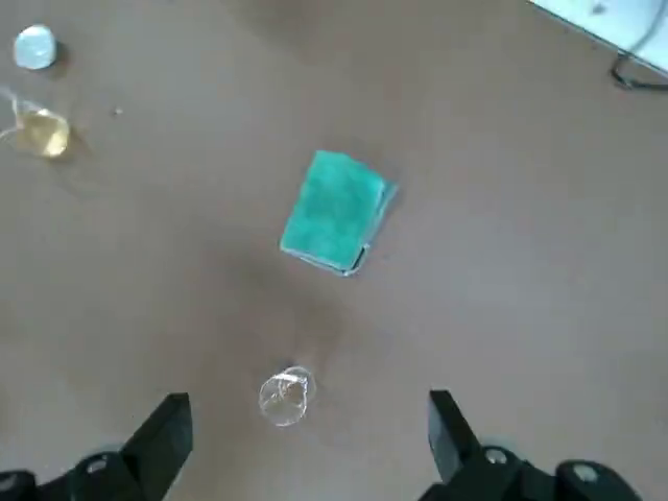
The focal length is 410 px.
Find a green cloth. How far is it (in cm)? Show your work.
Position in the image: (344, 198)
Endpoints: (315, 263), (359, 162)
Size in pixels = √((359 - 315)² + (263 - 162)²) = 110 px
Physical size ≈ 14.7 cm
Distance from the camera = focal length · physical size / size in pixels = 410 · 14.7 / 110 = 54.8 cm
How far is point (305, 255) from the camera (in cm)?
55.0
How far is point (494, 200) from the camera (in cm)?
52.0
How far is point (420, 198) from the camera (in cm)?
53.7
